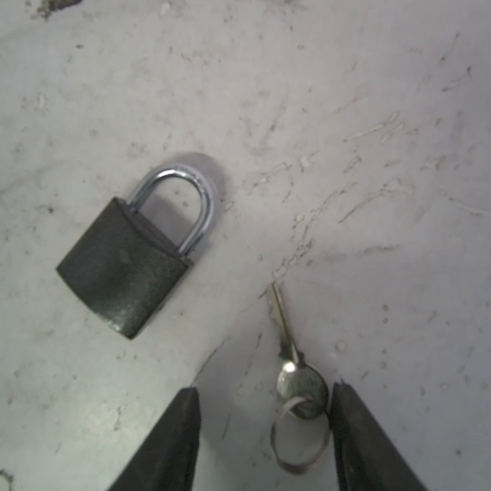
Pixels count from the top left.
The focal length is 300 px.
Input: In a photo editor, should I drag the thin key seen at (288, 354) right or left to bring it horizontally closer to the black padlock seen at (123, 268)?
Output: left
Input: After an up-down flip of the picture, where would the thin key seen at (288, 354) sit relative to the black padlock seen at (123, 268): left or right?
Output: right
